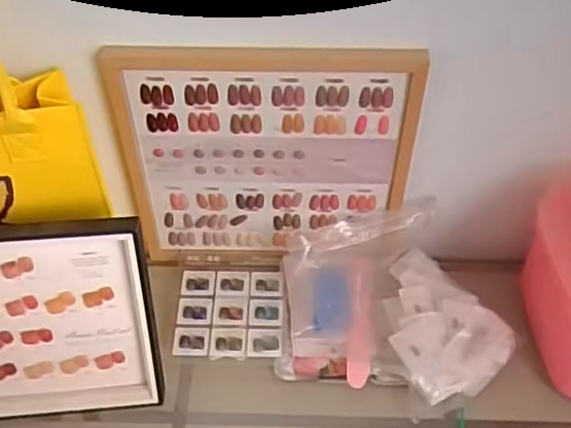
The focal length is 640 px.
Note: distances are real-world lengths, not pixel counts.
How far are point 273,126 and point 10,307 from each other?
328 millimetres

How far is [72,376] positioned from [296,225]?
314mm

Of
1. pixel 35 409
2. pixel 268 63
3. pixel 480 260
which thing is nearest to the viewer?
pixel 268 63

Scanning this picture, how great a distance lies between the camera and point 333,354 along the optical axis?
73.6 centimetres

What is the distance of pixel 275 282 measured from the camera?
0.807 m

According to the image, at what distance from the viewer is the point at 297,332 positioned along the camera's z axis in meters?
0.753

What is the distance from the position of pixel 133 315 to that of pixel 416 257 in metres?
0.358

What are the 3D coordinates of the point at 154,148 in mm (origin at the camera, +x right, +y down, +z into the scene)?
(-146, -73, 714)

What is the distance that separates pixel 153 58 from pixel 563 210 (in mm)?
472

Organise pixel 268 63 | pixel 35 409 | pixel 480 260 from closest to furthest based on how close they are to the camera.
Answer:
1. pixel 268 63
2. pixel 35 409
3. pixel 480 260

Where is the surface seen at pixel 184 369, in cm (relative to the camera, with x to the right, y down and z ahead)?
(-11.6, 18.0, 73.6)

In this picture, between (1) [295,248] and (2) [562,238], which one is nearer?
(2) [562,238]

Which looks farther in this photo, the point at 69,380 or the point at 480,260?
the point at 480,260

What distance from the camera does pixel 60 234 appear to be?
2.039 ft

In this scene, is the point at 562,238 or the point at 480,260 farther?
the point at 480,260

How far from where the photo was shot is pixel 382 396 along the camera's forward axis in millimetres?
719

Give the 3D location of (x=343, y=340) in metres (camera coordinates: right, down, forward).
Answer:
(0.067, 0.146, 0.739)

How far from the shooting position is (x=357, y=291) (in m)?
0.761

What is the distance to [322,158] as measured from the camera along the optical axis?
723mm

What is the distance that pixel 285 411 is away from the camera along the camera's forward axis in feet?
2.350

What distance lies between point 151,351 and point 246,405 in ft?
0.418

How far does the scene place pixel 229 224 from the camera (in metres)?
0.804

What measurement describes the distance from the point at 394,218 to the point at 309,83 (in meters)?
0.223
